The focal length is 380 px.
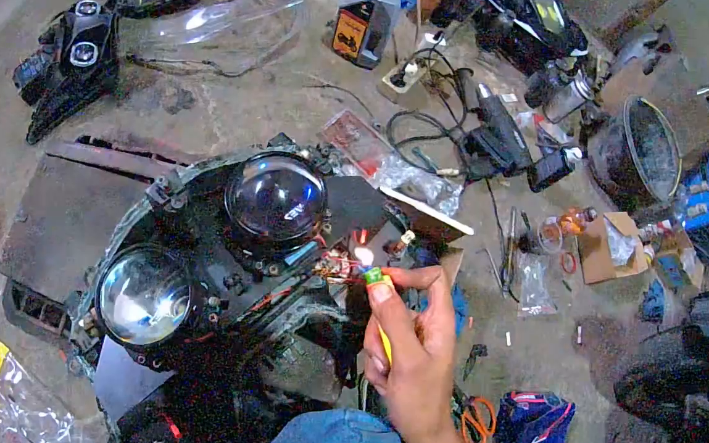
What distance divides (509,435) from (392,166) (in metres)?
0.593

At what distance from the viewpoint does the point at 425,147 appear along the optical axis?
0.795 meters

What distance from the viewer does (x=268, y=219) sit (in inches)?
10.26

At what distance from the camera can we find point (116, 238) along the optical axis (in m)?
0.230

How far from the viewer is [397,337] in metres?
0.257

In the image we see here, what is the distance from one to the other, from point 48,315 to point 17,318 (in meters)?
0.059

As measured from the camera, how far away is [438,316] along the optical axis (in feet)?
0.915

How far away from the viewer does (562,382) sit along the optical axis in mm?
733

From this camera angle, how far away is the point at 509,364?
2.345ft

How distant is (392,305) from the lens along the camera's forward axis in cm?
27.1

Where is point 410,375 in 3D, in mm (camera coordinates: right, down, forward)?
(41, 104, 245)

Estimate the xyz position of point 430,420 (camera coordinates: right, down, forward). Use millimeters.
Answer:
(60, 142, 246)

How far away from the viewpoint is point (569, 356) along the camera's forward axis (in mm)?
756

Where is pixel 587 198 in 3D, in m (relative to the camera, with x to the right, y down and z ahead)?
(0.618, -0.084, 0.867)
